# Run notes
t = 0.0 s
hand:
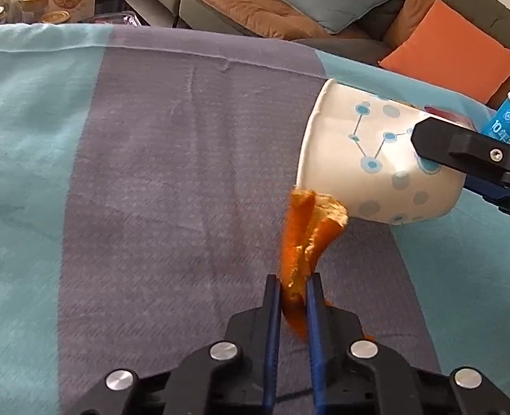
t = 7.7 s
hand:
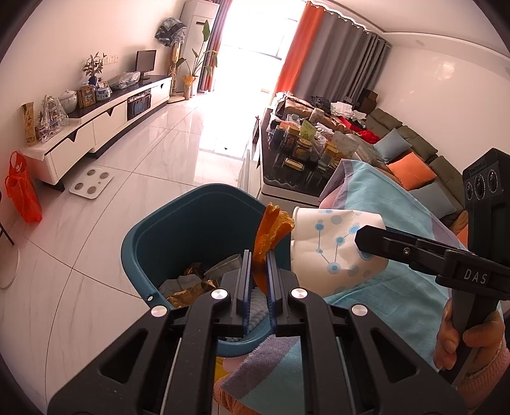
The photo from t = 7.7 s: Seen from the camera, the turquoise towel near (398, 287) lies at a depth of 16 cm.
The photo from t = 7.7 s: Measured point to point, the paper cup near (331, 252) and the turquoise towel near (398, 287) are 12 cm apart.
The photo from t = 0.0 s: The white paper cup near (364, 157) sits 13 cm from the camera.
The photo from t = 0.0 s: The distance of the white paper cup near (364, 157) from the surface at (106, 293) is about 11 cm.
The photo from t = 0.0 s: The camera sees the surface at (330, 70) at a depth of 23 cm.
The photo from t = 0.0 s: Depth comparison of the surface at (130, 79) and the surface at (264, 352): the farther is the surface at (130, 79).
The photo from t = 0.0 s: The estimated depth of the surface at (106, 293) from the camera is 10 cm.
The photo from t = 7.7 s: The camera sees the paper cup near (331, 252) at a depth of 13 cm.
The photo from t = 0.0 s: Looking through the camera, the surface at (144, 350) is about 9 cm away.
